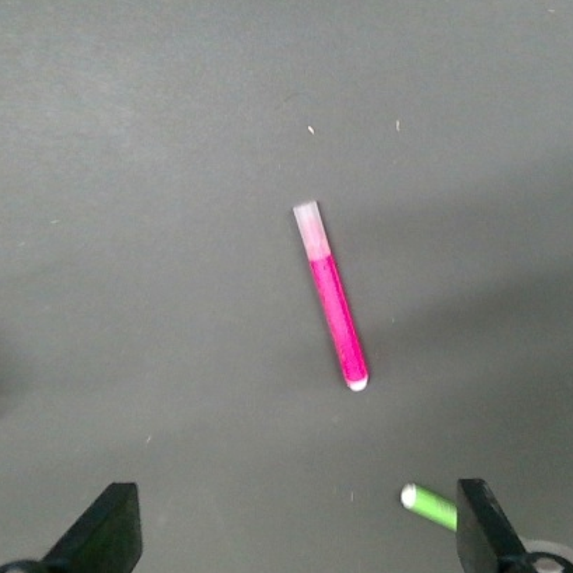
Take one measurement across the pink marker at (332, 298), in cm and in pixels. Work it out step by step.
Real size: about 13.5 cm
Endpoints: (304, 203), (360, 390)
Size in pixels = sqrt((360 - 304)^2 + (390 - 203)^2) = 195 px
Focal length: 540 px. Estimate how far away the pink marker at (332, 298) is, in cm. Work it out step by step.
Depth = focal length * real size / size in pixels = 540 * 13.5 / 195 = 37.4 cm
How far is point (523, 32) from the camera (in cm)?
33.2
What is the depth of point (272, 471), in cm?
41.0
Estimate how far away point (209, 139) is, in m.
0.339
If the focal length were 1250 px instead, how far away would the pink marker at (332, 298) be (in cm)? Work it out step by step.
Depth = focal length * real size / size in pixels = 1250 * 13.5 / 195 = 86.5 cm
